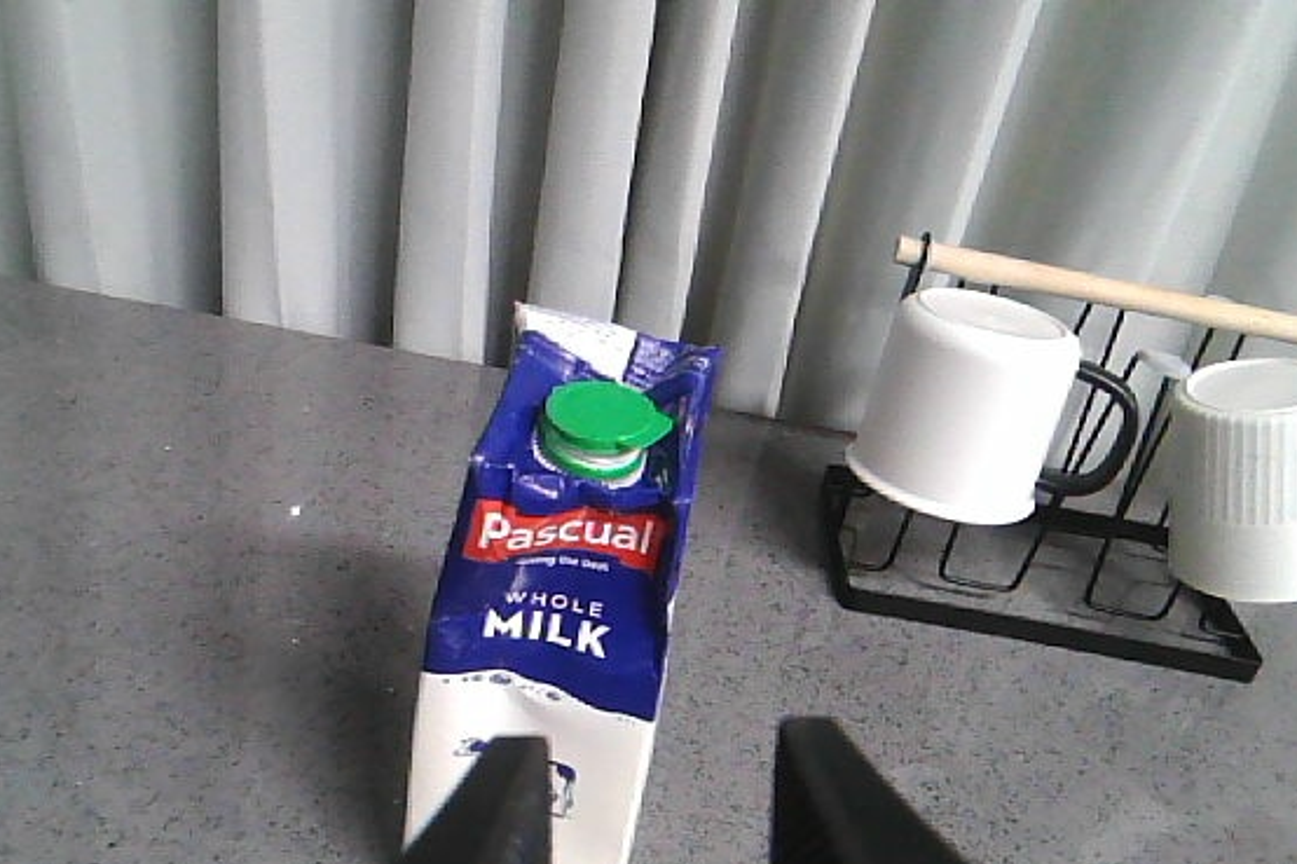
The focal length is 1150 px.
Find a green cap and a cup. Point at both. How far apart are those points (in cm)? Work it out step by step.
Green cap: at (602, 427), depth ≈ 30.8 cm
Cup: at (977, 375), depth ≈ 51.3 cm
Gap in the image plane ≈ 15.6 cm
Depth gap = 51.3 - 30.8 = 20.5 cm
Total distance = √(gap in the image plane² + depth gap²) = √(15.6² + 20.5²) = 25.8 cm
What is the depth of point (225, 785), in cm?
42.7
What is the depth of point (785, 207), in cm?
70.6
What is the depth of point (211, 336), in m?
0.712
